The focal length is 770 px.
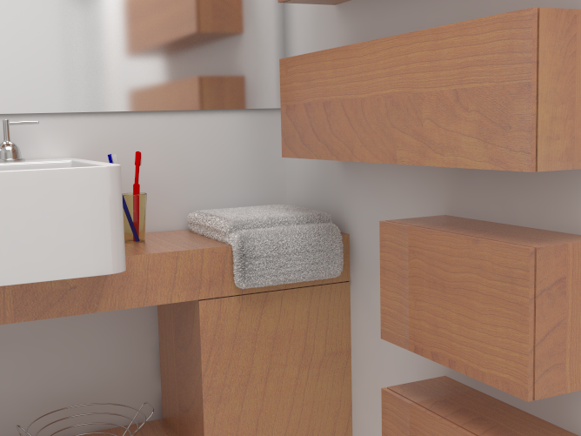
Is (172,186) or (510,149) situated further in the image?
(172,186)

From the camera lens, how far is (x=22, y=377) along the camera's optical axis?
2.01 m

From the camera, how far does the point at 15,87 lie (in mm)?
1925

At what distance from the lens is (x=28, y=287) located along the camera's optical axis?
5.41ft

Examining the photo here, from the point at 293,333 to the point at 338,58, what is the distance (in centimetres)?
71

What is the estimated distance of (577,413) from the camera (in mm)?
1359

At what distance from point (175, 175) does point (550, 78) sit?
1203mm

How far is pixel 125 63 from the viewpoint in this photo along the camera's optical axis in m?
2.05

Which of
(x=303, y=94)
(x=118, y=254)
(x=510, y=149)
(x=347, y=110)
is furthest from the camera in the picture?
(x=303, y=94)

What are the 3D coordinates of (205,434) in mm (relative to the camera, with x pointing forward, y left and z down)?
(1874, 207, 528)

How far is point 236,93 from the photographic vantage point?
220cm

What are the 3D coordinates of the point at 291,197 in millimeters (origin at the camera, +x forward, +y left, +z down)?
(2284, -3, -62)

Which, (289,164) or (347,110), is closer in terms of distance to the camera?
(347,110)

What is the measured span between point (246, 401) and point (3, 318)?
63 cm

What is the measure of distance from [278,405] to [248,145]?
75 centimetres

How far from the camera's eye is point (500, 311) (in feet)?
4.17

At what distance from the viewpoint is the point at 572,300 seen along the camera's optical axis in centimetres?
125

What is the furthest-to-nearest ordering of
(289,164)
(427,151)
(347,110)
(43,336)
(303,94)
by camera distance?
(289,164) → (43,336) → (303,94) → (347,110) → (427,151)

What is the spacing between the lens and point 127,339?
2133 mm

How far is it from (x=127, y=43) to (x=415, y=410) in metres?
1.20

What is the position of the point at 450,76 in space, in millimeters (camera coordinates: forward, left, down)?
(1339, -274, -244)

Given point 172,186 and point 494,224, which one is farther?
point 172,186

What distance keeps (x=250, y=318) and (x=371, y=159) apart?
21.8 inches
